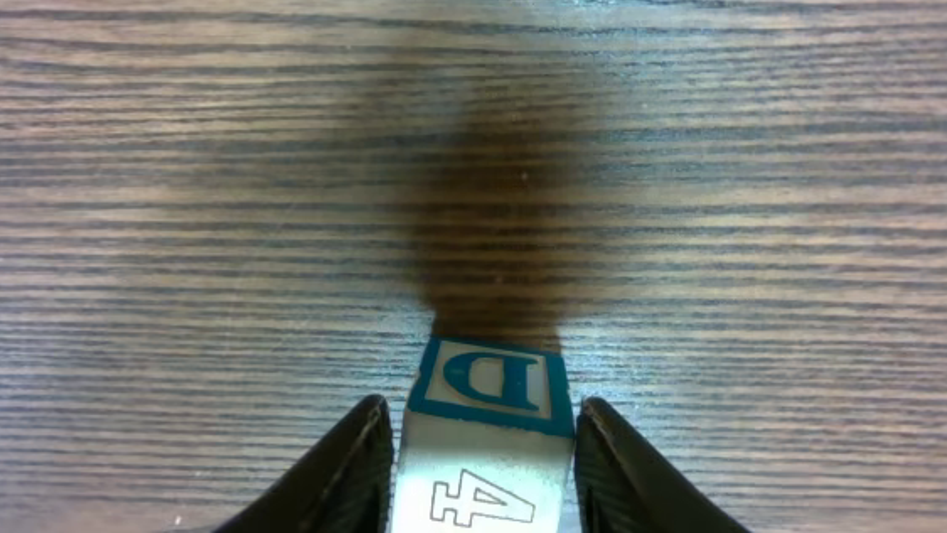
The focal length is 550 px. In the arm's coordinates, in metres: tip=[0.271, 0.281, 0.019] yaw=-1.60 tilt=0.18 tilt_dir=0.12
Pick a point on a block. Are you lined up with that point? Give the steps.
Block: at (487, 442)
Going straight down, the gripper lands at: (479, 427)
Error right in the image ≈ 0.001 m
Error up in the image ≈ 0.001 m
Image right, in the arm's axes = (cos(yaw), sin(yaw)) = (cos(-1.60), sin(-1.60)) = (-0.029, -1.000)
Image up, in the arm's axes = (-sin(yaw), cos(yaw)) = (1.000, -0.029)
Move = error right * image right + error up * image up = 0.001 * (-0.029, -1.000) + 0.001 * (1.000, -0.029) = (0.001, -0.001) m
Target = tip + move = (0.271, 0.281) + (0.001, -0.001) = (0.272, 0.280) m
Length of the move = sqrt(0.001^2 + (-0.001)^2) = 0.001 m
Lined up (within 0.02 m)? 0.001 < 0.02, so yes
